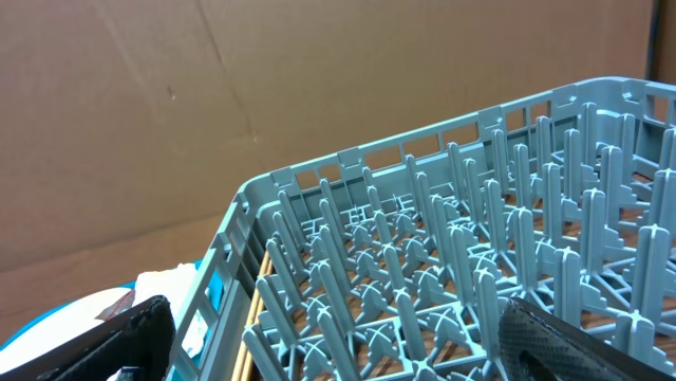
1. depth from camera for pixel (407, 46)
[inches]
It's roughly 21.0 in from the lens.
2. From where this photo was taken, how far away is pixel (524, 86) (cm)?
56.2 cm.
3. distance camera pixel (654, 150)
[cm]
Maybe 37.4 cm.
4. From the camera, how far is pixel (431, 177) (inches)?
18.3 in, roughly.
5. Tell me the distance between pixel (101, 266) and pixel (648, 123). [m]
Roughly 0.815 m in a straight line.
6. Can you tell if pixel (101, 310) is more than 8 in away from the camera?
Yep
